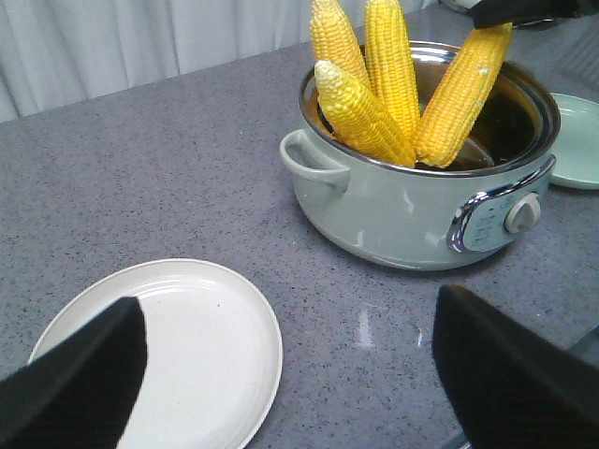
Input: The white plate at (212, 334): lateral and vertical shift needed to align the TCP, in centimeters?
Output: 6.4 cm to the left, 18.1 cm down
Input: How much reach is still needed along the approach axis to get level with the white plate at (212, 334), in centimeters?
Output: 23.0 cm
